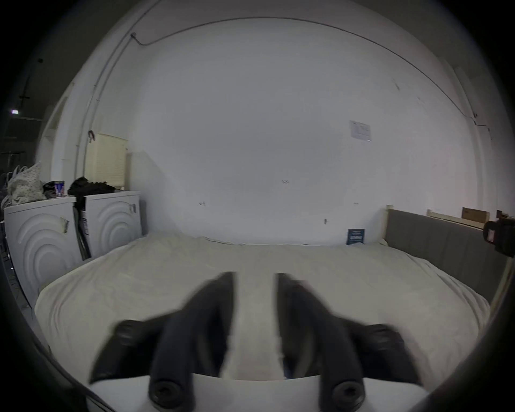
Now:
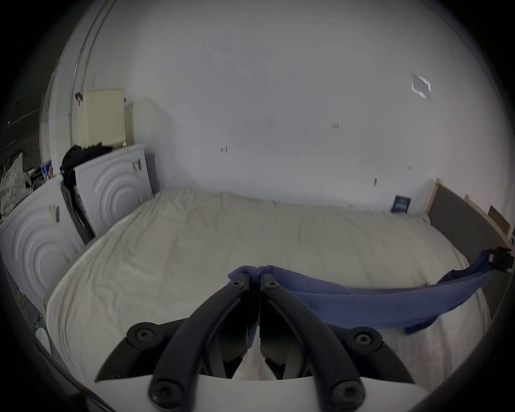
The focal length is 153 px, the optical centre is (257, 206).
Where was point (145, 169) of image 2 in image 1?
[138, 213]
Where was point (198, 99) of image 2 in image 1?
[185, 162]
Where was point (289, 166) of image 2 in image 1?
[253, 216]
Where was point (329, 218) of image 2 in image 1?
[284, 252]
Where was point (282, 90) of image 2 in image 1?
[246, 158]
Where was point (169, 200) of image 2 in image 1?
[158, 239]
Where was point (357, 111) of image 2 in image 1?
[303, 168]
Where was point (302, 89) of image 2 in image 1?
[260, 156]
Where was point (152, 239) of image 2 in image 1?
[145, 261]
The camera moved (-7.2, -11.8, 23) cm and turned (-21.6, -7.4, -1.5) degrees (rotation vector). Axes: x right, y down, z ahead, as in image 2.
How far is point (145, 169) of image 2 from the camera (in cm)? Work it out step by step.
Match in image 1: (138, 213)
Lens distortion: too large to triangulate
Depth ≈ 89.7 cm
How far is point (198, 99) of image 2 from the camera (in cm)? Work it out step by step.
Match in image 1: (185, 162)
Lens distortion: too large to triangulate
Depth ≈ 75.6 cm
